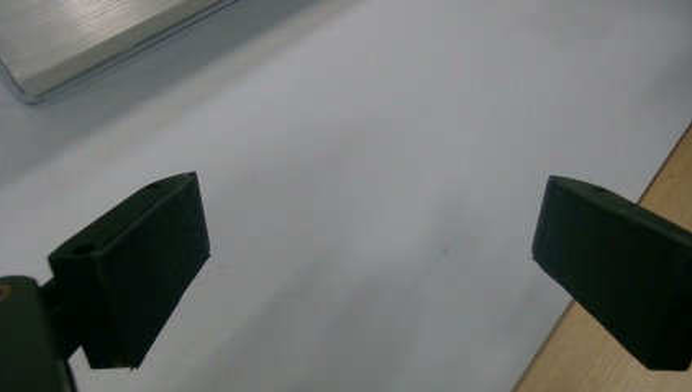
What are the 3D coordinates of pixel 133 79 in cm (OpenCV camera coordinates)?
(-11.9, -6.5, 19.8)

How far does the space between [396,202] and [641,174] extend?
0.11m

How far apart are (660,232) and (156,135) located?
19.0 cm

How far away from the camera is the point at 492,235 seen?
143mm

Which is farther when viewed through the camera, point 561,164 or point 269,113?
point 269,113

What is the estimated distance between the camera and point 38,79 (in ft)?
0.59

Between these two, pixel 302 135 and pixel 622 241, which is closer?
pixel 622 241

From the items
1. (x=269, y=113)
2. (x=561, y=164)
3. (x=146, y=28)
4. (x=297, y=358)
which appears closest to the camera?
(x=297, y=358)

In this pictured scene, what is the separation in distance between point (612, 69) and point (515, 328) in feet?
0.53

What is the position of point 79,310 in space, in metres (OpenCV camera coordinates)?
(-0.048, 0.021, 0.063)

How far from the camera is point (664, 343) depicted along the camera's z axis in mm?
61

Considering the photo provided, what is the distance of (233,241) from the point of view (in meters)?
0.14

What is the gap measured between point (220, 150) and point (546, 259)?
0.14 m

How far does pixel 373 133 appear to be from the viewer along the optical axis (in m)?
0.17

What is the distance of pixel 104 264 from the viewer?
6.2 centimetres

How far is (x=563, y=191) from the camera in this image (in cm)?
8.1

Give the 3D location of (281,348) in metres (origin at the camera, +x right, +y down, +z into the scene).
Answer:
(-0.022, 0.052, 0.122)

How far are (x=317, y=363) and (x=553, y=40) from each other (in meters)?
0.21

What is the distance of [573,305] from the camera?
0.419 feet

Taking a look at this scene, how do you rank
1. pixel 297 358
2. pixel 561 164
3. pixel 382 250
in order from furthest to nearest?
1. pixel 561 164
2. pixel 382 250
3. pixel 297 358

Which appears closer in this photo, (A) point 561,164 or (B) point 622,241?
(B) point 622,241

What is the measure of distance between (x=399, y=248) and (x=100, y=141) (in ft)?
0.50

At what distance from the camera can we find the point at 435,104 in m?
0.18
